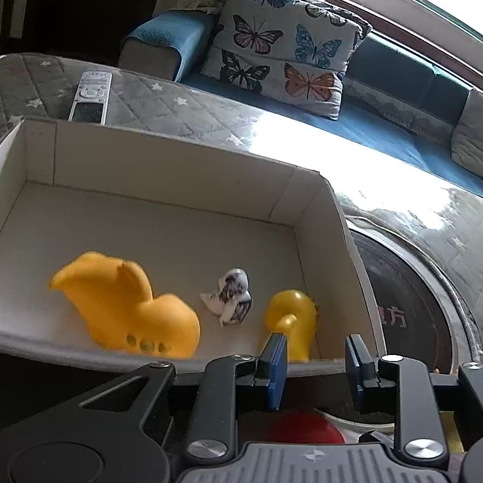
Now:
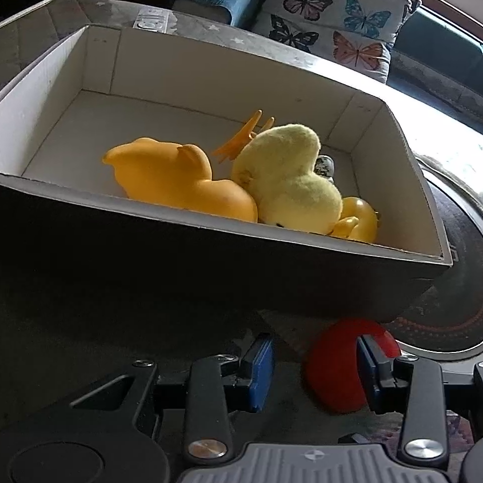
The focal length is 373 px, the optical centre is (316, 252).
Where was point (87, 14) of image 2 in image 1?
[32, 77]
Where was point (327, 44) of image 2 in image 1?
[278, 77]
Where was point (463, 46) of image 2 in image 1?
[416, 69]
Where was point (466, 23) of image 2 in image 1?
[418, 45]
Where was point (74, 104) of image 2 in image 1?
[19, 199]
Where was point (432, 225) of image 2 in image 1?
[369, 322]
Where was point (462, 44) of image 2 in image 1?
[414, 66]
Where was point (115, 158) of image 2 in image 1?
[60, 284]
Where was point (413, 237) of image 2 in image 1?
[352, 330]
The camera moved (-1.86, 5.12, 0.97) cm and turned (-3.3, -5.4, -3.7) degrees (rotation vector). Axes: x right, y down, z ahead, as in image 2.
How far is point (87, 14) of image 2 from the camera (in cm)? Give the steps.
In image 1: (32, 77)
Lens distortion: too large to triangulate
Depth by eye: about 38.2 cm
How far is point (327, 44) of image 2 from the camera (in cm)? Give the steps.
In image 1: (278, 77)
Lens distortion: too large to triangulate
Depth by eye: about 135.8 cm
